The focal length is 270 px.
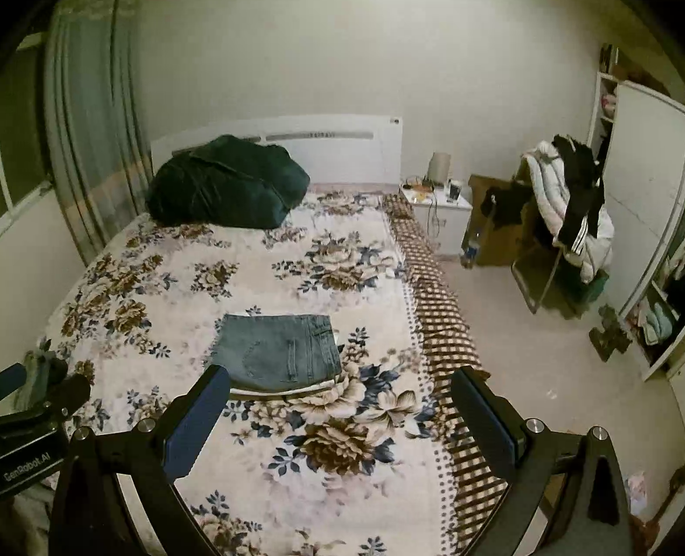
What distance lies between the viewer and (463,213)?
1729mm

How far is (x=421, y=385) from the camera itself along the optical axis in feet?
2.160

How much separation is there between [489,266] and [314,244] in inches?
61.18

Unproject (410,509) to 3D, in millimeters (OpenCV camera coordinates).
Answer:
(154, 509, 418)

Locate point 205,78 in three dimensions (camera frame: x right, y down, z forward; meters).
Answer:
(-0.954, -1.428, 1.323)

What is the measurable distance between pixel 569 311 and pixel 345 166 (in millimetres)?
2105

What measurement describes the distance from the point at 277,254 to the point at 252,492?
0.912 meters

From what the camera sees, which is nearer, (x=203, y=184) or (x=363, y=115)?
(x=203, y=184)

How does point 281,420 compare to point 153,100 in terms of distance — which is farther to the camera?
point 153,100

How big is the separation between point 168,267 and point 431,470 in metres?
1.247

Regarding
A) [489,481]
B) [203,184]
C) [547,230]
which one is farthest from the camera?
[547,230]

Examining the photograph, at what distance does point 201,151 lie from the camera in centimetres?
130.0

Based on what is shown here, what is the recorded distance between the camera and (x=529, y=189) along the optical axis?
1.662 meters

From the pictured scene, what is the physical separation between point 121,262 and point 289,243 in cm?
92.4

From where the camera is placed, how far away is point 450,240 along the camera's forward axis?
188.9 cm

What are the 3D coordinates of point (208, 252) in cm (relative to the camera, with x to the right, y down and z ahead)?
(-61.7, -12.4, 113.1)

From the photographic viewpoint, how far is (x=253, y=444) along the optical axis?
0.528m

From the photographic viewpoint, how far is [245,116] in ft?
5.069

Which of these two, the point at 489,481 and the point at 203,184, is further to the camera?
the point at 203,184

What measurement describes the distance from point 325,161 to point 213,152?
0.767 metres

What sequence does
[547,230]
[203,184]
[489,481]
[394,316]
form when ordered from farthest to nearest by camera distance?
[547,230]
[203,184]
[394,316]
[489,481]

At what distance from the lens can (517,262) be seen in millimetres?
1931

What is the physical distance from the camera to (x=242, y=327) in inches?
28.28
